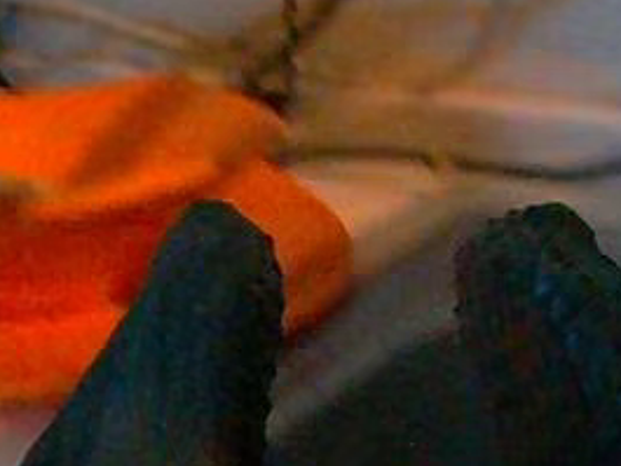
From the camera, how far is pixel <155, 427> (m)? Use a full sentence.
The camera is separated from pixel <155, 427> by 0.069 m.
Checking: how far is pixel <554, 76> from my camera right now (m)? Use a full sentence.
The depth of pixel <554, 76> is 0.468 m.
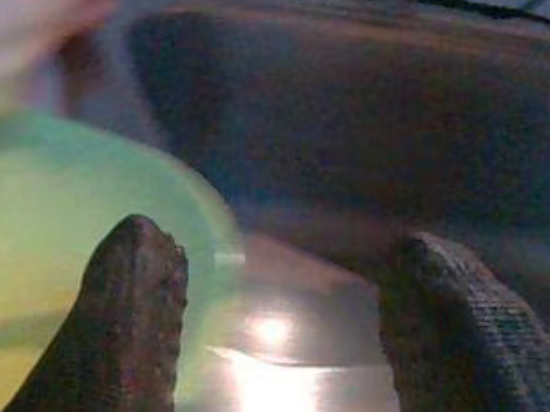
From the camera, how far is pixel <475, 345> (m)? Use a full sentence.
The camera is separated from pixel <475, 345> by 0.075 m.
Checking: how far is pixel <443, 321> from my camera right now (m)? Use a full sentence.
The depth of pixel <443, 321> is 0.081 m.
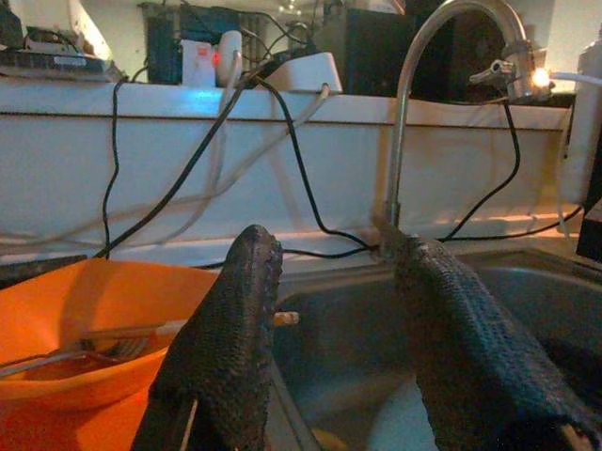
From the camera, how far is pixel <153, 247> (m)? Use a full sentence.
The camera is separated from pixel <153, 247> by 0.508 m.
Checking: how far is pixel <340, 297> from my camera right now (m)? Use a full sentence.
The depth of pixel <340, 297> is 0.518 m.
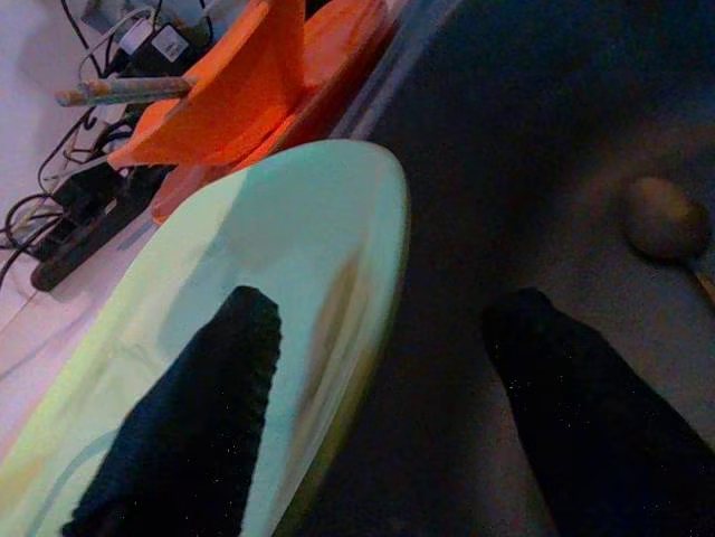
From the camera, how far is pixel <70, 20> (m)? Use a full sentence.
The camera is separated from pixel <70, 20> by 0.710 m.
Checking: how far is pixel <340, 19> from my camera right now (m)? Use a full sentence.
The depth of pixel <340, 19> is 0.330 m.
